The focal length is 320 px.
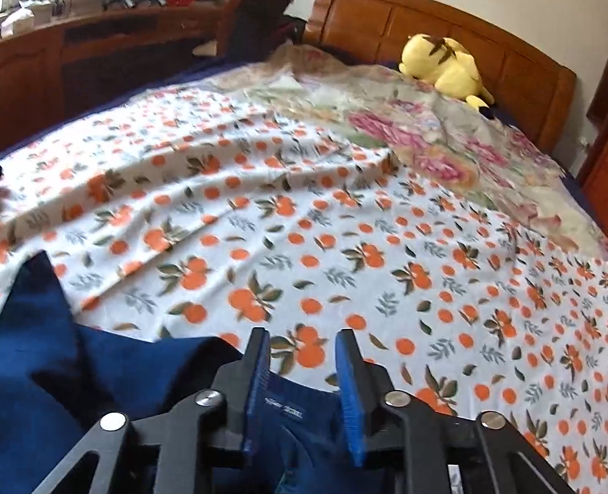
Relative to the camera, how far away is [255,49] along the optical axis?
1.129m

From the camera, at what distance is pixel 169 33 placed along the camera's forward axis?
1.132m

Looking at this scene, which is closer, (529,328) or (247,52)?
(529,328)

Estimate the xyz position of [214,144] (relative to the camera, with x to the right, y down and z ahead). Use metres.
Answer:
(-0.148, -0.171, 0.496)

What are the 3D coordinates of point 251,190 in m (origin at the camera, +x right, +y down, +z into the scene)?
(-0.077, -0.083, 0.459)

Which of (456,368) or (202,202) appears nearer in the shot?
(456,368)

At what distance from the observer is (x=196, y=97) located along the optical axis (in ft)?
2.403

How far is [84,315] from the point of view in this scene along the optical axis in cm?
25.2

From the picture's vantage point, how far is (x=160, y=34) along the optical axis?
43.13 inches

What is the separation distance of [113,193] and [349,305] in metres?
0.344

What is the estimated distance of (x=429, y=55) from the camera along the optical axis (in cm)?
115.4

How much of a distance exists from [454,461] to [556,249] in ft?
2.362

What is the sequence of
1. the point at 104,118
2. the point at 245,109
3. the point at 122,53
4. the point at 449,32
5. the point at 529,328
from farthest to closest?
the point at 449,32 > the point at 122,53 > the point at 245,109 > the point at 104,118 > the point at 529,328

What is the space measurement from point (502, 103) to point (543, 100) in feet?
0.843

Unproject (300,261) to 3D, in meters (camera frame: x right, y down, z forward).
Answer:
(-0.005, 0.017, 0.380)

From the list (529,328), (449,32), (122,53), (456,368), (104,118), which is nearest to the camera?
(456,368)

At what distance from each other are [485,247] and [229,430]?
21.46 inches

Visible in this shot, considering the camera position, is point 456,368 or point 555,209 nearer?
point 456,368

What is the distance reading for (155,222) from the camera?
369 millimetres

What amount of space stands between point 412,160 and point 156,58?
3.992 feet

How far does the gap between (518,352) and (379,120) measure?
74.7cm

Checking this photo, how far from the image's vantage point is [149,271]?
1.026ft

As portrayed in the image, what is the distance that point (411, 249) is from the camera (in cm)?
44.7
